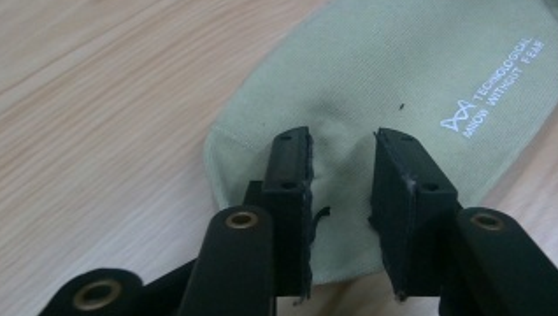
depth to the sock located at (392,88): 106 mm
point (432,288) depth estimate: 75 mm
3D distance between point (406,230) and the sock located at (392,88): 48 mm
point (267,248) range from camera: 64 mm
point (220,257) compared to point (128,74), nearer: point (220,257)
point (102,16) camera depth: 148 mm
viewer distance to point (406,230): 72 mm
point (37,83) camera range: 138 mm
